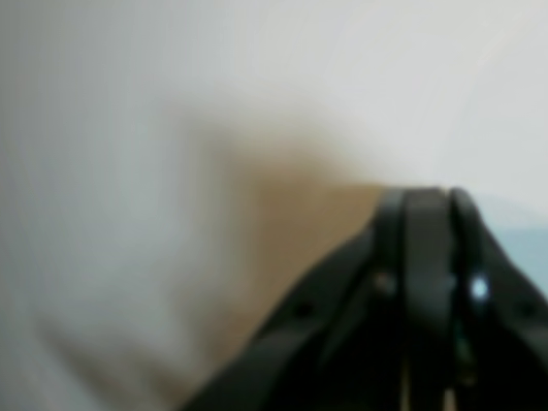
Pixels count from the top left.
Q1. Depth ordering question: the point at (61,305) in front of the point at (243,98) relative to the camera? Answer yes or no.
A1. no

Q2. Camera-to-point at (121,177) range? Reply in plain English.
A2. The distance from the camera to the point at (121,177) is 23.2 cm.

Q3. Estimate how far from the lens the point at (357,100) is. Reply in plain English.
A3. The point at (357,100) appears at a camera distance of 14.1 cm.

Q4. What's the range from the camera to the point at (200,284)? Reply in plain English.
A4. The point at (200,284) is at a depth of 20.6 cm.

